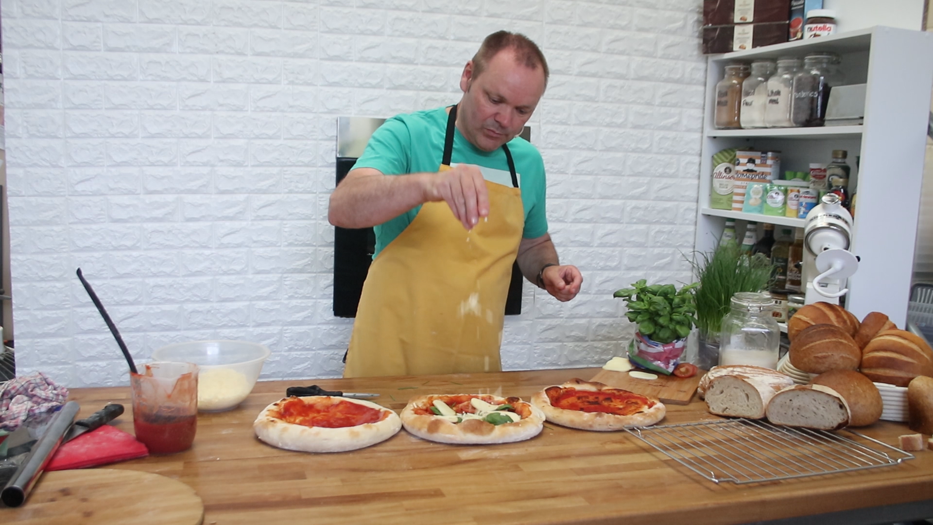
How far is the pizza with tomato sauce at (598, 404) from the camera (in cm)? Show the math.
Opposite edges: (533, 395), (661, 419)
Physical size: about 30.3 cm
Apparent size = sqrt((661 - 533)^2 + (419 - 395)^2) = 130 px
Focal length: about 750 px
Depth = focal length * physical size / apparent size = 750 * 30.3 / 130 = 174.8 cm
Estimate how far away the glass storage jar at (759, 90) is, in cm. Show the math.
Opposite edges: (761, 60), (749, 128)
Physical size: about 30.2 cm
Apparent size = sqrt((761 - 749)^2 + (128 - 60)^2) = 69 px
Depth = focal length * physical size / apparent size = 750 * 30.2 / 69 = 328.3 cm
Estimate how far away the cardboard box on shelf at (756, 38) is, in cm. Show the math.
Opposite edges: (702, 40), (788, 35)
Physical size: about 38.7 cm
Apparent size = sqrt((788 - 702)^2 + (40 - 35)^2) = 86 px
Depth = focal length * physical size / apparent size = 750 * 38.7 / 86 = 337.5 cm
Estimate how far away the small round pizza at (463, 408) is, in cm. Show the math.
Opposite edges: (400, 418), (545, 418)
Physical size: about 30.4 cm
Apparent size = 545 - 400 = 145 px
Depth = focal length * physical size / apparent size = 750 * 30.4 / 145 = 157.2 cm
